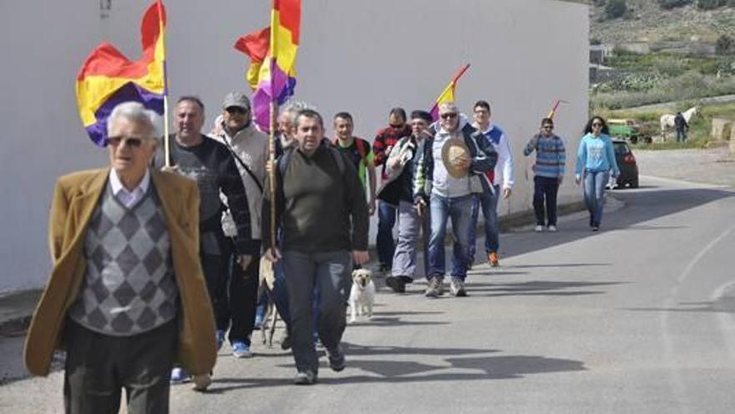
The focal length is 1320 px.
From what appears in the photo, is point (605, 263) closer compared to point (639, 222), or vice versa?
point (605, 263)

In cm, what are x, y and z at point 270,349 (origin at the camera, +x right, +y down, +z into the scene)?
(-72, 105, 978)

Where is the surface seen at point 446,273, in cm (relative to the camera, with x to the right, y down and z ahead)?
(87, 73, 1454)

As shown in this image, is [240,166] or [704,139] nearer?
[240,166]

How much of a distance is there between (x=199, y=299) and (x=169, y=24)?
346 inches

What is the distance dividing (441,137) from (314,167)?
396cm

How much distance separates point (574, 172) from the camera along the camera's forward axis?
1071 inches

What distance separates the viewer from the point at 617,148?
33344mm

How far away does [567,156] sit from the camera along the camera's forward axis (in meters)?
26.8

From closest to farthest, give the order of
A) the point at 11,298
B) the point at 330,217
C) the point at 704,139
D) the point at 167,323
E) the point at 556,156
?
the point at 167,323, the point at 330,217, the point at 11,298, the point at 556,156, the point at 704,139

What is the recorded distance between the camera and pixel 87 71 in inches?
389

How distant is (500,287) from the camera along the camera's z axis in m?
13.5

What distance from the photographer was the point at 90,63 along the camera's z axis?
986cm

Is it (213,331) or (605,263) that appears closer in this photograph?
(213,331)

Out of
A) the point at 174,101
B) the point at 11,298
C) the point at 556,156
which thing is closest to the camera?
the point at 11,298

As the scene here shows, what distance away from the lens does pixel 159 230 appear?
537 cm

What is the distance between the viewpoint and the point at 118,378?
5398 millimetres

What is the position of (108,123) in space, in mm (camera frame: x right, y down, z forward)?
(-1047, -338, 5363)

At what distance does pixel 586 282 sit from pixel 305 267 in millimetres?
6003

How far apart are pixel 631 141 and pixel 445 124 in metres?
44.2

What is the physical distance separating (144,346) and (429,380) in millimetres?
3537

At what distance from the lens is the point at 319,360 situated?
30.4 feet

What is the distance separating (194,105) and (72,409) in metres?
3.08
